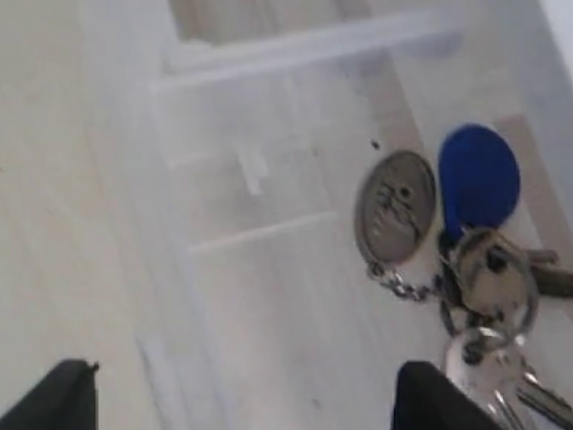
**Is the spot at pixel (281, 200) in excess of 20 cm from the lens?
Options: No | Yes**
Yes

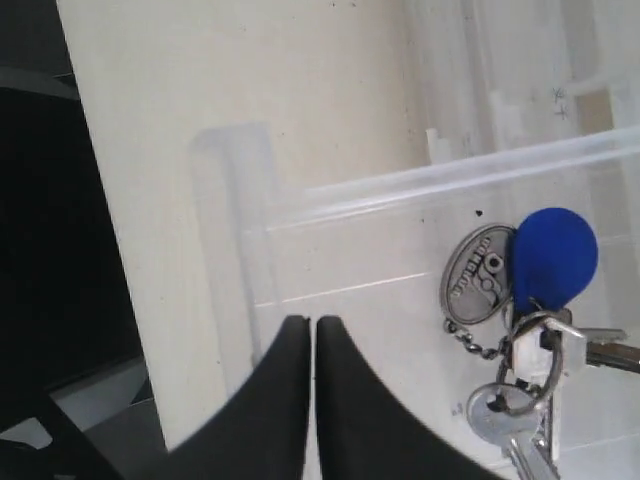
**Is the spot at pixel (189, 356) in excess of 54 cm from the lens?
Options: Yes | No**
No

